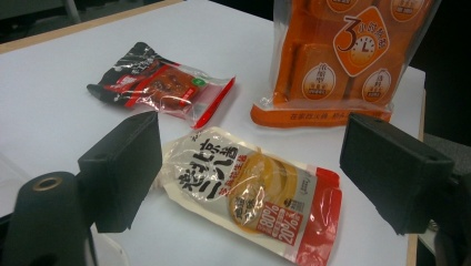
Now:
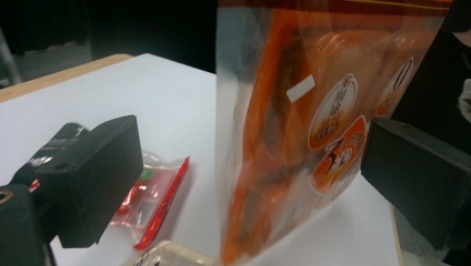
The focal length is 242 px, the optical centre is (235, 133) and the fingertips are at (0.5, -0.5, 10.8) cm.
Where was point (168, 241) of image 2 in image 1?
[217, 127]
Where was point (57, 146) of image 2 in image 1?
[131, 59]
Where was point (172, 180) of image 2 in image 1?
[220, 92]
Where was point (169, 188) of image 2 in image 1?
[217, 97]
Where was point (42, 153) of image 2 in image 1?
[121, 63]
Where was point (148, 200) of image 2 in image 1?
[200, 103]
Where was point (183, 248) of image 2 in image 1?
[228, 133]
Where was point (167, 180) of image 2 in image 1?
[215, 92]
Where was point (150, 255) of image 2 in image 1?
[203, 134]
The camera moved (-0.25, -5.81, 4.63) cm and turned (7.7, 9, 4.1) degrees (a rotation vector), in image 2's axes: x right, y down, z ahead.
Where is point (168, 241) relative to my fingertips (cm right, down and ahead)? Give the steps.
Same point in image 1: (217, 127)
Lens distortion: small
Corrected for the turn = (217, 127) rotated by (-7.7, -9, -4.1) degrees = (179, 163)
Disparity in y = 163 − 241 = -78 px
Pixels from centre = 163 − 133 = 30 px
Depth = (focal length × move down − pixels from centre × move ahead) ÷ disparity = (242 × (-5.81) − 30 × 4.63) ÷ (-78) = (-1406.02 − 138.9) ÷ (-78) = -1544.92 ÷ (-78) = 19.8 cm
Right of the camera = (x − centre x) × depth ÷ focal length = (168 − 235) × 19.8 ÷ 242 = -5.5 cm
Down from the camera = (y − centre y) × depth ÷ focal length = (241 − 133) × 19.8 ÷ 242 = 8.8 cm
From the fingertips = (right, down, depth) − fingertips = (-5.5, 8.8, 19.8) − (0.5, -0.5, 10.8) = (-6.0, 9.3, 9.0) cm
Between the fingers? no
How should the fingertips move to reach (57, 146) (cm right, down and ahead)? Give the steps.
Same point in image 1: (131, 59)
Lens distortion: small
Corrected for the turn = (131, 59) rotated by (-7.7, -9, -4.1) degrees = (82, 98)
Disparity in y = 98 − 146 = -48 px
Pixels from centre = 98 − 133 = -35 px
Depth = (focal length × move down − pixels from centre × move ahead) ÷ disparity = (242 × (-5.81) − (-35) × 4.63) ÷ (-48) = (-1406.02 − (-162.05)) ÷ (-48) = -1243.97 ÷ (-48) = 25.9 cm
Right of the camera ≈ -19.3 cm
Down from the camera ≈ 1.5 cm
From the fingertips = (right, down, depth) − fingertips = (-19.3, 1.5, 25.9) − (0.5, -0.5, 10.8) = (-19.8, 2.0, 15.1) cm
Between the fingers? no
